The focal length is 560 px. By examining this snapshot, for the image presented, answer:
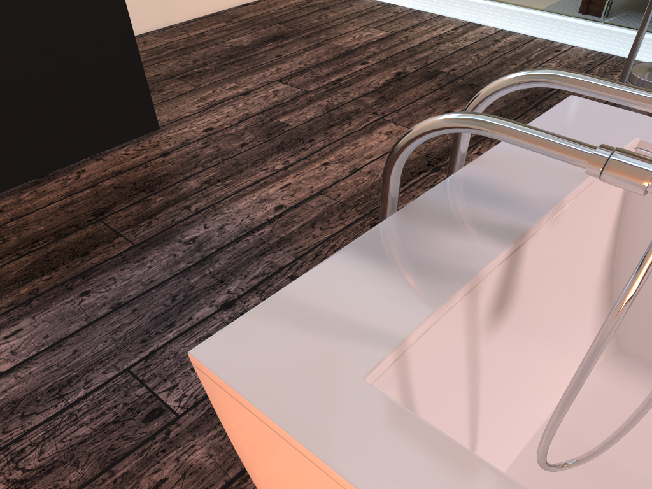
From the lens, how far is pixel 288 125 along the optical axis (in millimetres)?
2368

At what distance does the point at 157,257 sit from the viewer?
5.60ft

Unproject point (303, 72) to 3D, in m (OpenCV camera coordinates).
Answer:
(-0.11, -0.97, 2.81)

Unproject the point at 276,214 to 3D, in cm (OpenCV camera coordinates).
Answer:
(-17, -18, 187)

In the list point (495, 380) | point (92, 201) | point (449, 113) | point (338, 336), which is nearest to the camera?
point (338, 336)

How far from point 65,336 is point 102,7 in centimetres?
119

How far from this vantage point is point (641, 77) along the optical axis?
197 centimetres

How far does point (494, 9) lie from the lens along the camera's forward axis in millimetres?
3226

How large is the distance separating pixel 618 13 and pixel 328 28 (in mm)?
1540

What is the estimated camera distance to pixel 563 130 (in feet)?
2.81

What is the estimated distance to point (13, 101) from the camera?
6.17 feet

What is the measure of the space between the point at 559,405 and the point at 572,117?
55 centimetres

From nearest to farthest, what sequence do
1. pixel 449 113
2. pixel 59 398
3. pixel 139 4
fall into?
1. pixel 449 113
2. pixel 59 398
3. pixel 139 4

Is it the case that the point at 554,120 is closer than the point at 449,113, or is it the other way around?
the point at 449,113

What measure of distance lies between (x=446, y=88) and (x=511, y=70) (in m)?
0.41

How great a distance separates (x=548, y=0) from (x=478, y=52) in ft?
1.61

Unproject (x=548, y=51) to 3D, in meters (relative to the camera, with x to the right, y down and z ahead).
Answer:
(1.17, -1.13, 2.97)

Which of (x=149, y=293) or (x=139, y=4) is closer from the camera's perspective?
(x=149, y=293)

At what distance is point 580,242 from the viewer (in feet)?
2.68

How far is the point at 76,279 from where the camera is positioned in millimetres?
1640

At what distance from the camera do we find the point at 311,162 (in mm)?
2129

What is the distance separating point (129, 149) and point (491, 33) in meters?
2.15

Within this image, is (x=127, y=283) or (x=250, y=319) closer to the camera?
(x=250, y=319)
